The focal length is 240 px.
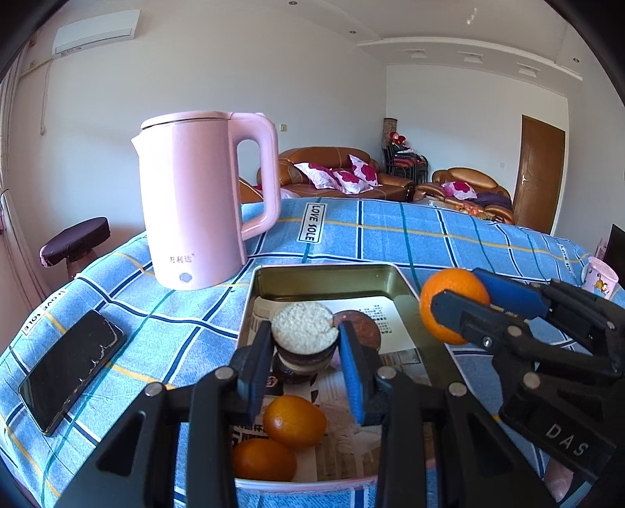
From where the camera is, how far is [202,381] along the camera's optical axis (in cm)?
7.1

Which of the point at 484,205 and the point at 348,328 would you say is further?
the point at 484,205

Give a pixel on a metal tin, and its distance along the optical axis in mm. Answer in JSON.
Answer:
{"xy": [324, 273], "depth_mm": 250}

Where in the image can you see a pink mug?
(600, 273)

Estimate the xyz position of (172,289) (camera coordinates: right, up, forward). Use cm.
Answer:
(-17.2, -2.8, 27.3)

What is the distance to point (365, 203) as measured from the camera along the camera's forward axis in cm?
41.8

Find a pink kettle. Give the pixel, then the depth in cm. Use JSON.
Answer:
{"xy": [195, 199], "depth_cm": 24.2}

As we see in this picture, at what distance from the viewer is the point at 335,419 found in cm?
14.2

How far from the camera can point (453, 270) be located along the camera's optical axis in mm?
114

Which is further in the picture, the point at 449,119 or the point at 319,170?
the point at 449,119

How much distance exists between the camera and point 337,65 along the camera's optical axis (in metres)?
2.504

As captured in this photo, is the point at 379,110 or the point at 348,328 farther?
the point at 379,110

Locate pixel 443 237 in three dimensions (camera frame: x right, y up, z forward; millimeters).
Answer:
(234, 50, 357)

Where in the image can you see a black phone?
(70,367)

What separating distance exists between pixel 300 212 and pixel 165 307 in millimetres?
264

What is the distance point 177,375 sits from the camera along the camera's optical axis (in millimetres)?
160

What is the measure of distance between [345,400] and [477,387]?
0.119 metres

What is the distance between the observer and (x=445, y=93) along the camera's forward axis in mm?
2759

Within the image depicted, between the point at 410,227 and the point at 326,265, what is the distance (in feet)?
0.694

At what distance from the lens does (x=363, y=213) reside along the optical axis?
395 millimetres

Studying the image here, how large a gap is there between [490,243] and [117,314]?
0.589 metres
